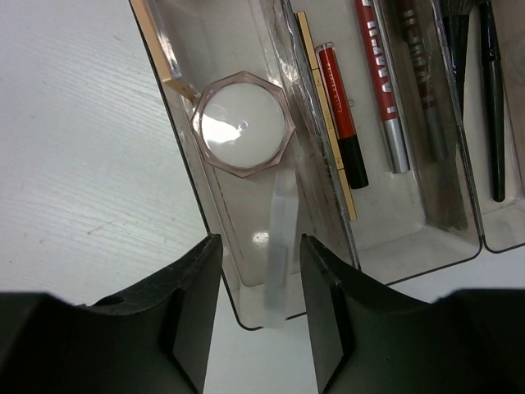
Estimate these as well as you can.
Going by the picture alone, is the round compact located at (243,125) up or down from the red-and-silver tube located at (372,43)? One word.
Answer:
down
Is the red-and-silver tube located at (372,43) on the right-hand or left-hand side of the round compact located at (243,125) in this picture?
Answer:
right
